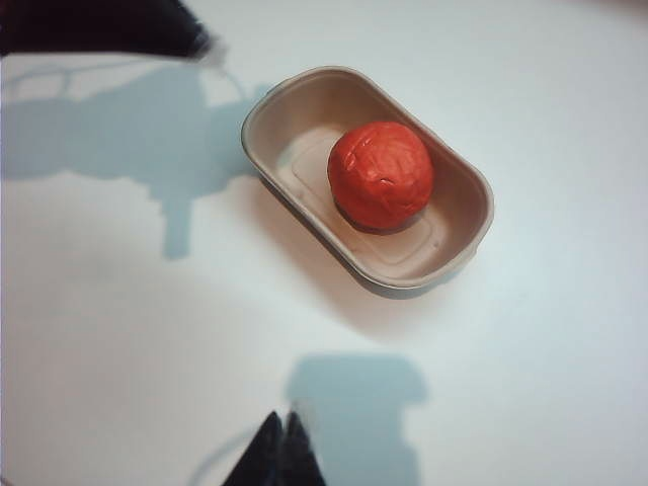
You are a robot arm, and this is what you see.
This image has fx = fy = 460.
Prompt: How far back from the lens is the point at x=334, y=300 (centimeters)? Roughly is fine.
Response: 33

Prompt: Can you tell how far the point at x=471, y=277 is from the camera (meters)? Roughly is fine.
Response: 0.34

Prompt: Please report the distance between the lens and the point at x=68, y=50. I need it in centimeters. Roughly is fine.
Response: 20

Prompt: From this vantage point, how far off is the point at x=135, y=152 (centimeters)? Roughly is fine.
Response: 39

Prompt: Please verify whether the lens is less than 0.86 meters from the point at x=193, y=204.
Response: Yes.

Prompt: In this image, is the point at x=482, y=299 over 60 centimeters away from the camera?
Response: No.

